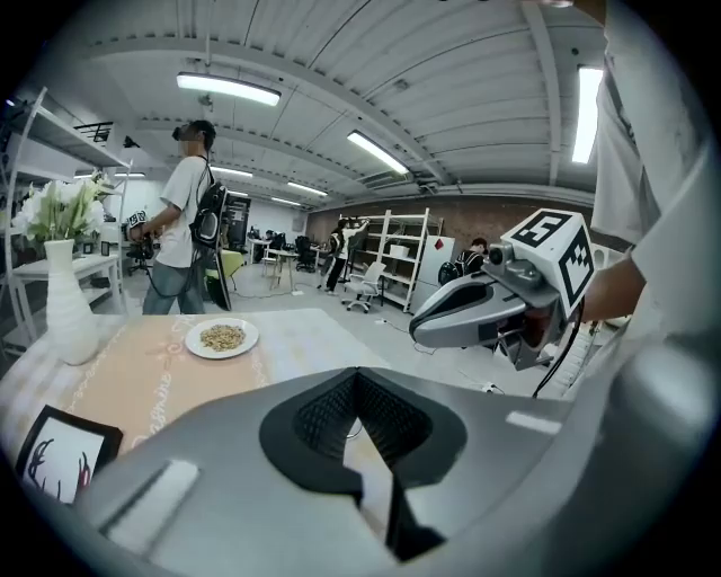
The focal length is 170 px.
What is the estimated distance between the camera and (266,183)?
4.49 m

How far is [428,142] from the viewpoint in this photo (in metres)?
2.16

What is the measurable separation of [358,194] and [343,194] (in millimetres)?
576

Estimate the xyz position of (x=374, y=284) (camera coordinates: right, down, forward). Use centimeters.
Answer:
(33.8, 1.3, 297.9)

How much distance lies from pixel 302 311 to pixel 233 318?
0.21 m

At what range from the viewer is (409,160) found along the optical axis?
2.81m

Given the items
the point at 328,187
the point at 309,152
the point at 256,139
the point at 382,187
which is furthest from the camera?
the point at 328,187

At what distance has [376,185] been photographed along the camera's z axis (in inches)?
154.18

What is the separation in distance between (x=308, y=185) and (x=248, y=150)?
2021 millimetres

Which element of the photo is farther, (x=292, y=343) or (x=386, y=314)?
(x=386, y=314)

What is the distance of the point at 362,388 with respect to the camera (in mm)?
96

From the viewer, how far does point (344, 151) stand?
115.84 inches

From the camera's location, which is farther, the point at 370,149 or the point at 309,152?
the point at 309,152

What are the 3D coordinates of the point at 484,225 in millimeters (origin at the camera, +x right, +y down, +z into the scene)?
(2490, -1115, 2699)

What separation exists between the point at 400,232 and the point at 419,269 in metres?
1.26

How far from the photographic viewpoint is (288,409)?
0.05 metres

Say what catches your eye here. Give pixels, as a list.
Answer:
- backpack (210, 214)

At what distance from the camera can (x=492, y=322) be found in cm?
11.3
